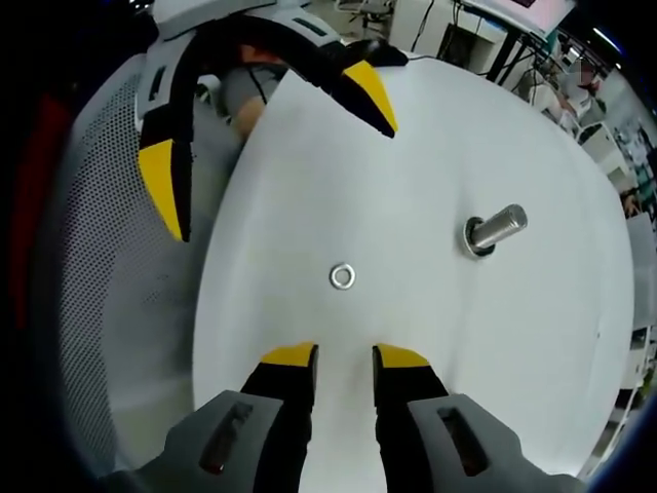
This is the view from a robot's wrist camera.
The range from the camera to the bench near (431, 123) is 0.206 m.
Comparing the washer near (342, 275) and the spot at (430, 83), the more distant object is the spot at (430, 83).
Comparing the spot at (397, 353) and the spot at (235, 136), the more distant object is the spot at (235, 136).
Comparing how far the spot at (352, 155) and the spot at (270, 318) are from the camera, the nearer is the spot at (270, 318).
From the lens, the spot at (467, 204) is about 0.180 m away.
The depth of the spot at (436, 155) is 0.194 m.
